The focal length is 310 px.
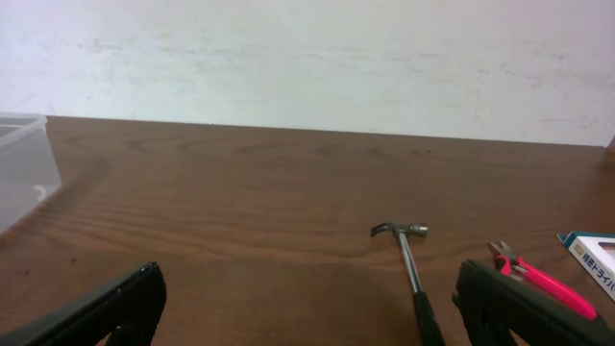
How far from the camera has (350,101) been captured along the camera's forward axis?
571mm

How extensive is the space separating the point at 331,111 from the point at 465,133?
26.2 centimetres

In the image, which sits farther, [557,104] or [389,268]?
[557,104]

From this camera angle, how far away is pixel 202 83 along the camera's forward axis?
56.5 cm

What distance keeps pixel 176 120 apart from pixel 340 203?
1.261ft

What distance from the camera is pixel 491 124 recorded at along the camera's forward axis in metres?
0.58

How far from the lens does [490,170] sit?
49.9 centimetres

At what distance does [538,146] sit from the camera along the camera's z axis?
587mm

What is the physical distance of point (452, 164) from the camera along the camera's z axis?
0.51 m

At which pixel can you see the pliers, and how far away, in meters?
(538, 274), 0.306 meters

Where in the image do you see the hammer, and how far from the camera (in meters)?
(411, 269), 0.308 meters

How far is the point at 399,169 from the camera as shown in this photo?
0.49 m

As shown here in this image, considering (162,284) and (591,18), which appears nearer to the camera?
(162,284)

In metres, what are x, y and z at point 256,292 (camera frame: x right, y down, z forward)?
(-0.045, 0.112, 0.288)

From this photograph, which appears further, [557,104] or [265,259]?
[557,104]

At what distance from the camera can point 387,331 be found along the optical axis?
25.9cm

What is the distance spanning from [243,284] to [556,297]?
297 millimetres

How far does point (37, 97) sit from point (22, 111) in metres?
0.06

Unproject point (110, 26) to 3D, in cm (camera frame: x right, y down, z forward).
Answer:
(-33.0, -24.6, 52.4)
